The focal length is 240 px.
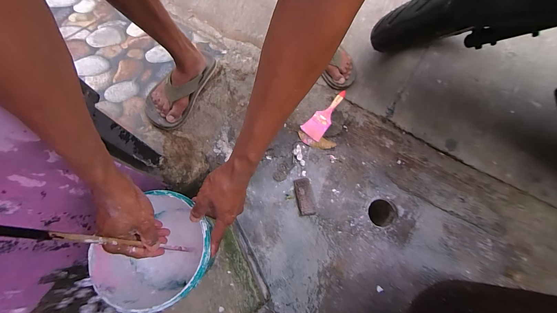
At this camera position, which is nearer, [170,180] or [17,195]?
[17,195]

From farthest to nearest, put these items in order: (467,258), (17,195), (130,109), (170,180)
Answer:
1. (467,258)
2. (130,109)
3. (170,180)
4. (17,195)

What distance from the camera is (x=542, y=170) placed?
685 millimetres

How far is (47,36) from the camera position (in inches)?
7.33

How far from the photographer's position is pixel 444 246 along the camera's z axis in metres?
0.692

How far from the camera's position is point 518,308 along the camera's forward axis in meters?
0.441

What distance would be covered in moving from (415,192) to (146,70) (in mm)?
886

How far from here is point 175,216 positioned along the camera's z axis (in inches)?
18.24

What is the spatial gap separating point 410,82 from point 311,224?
562mm

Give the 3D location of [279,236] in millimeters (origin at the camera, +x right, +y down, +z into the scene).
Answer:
(1, 227, 665)

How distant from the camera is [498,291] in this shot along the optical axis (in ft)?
1.712

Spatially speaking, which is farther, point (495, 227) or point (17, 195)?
point (495, 227)

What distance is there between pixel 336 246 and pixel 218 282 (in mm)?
341

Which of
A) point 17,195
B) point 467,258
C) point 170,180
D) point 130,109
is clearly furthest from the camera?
point 467,258

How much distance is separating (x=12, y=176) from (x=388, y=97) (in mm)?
853

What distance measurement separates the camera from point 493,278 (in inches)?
26.55

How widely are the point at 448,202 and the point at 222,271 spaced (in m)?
0.676

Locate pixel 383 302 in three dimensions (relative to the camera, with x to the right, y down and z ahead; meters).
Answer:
(0.278, 0.387, 0.622)

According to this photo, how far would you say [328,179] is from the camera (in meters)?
0.724

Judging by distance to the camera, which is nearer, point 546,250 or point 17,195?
point 17,195

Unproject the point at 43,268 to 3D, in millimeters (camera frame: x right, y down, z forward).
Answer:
(-356, 169, 357)

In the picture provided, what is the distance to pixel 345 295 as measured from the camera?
626mm

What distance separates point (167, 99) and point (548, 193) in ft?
3.635
